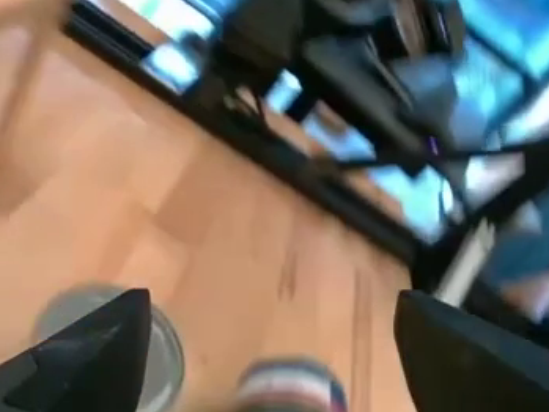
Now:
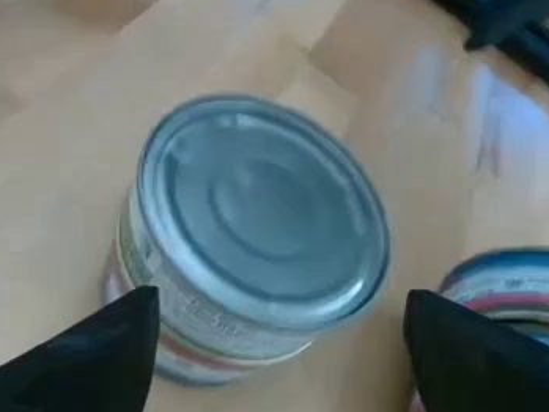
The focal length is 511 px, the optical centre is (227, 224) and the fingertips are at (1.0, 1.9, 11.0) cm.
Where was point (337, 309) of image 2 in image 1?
[156, 411]
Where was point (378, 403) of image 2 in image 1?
out of view
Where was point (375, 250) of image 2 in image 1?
[175, 373]
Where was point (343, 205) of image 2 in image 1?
[156, 349]
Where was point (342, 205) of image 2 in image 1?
[155, 349]
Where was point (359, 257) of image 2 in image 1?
[166, 378]
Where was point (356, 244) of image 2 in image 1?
[164, 370]
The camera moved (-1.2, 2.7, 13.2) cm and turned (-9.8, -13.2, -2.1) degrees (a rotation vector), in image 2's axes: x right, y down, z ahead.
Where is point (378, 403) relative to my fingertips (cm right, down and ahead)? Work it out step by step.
Match in image 1: out of view, so can't triangulate
Depth ≈ 22.6 cm
Right of the camera = (x − centre x) × depth ÷ focal length = (378 − 227) × 22.6 ÷ 511 = 6.7 cm
Down from the camera = (y − centre y) × depth ÷ focal length = (403 − 224) × 22.6 ÷ 511 = 7.9 cm
From the fingertips = (right, down, depth) − fingertips = (6.7, 7.9, 22.6) − (1.0, 1.9, 11.0) = (5.7, 6.0, 11.6) cm
Would closing now pinch that exact spot? no
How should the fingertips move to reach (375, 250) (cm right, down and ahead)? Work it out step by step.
Match in image 1: (175, 373)
Lens distortion: small
Without the rotation = (175, 373) rotated by (9.8, 13.2, 2.1) degrees = (290, 282)
Disparity in x = 290 − 375 = -85 px
Pixels from centre = 290 − 227 = 63 px
Depth = (focal length × move right − pixels from centre × move ahead) ÷ disparity = (511 × (-1.2) − 63 × 13.2) ÷ (-85) = (-613.2 − 831.6) ÷ (-85) = -1444.8 ÷ (-85) = 17.0 cm
Right of the camera = (x − centre x) × depth ÷ focal length = (375 − 227) × 17.0 ÷ 511 = 4.9 cm
Down from the camera = (y − centre y) × depth ÷ focal length = (250 − 224) × 17.0 ÷ 511 = 0.9 cm
From the fingertips = (right, down, depth) − fingertips = (4.9, 0.9, 17.0) − (1.0, 1.9, 11.0) = (3.9, -1.0, 6.0) cm
Would closing now pinch that exact spot? no
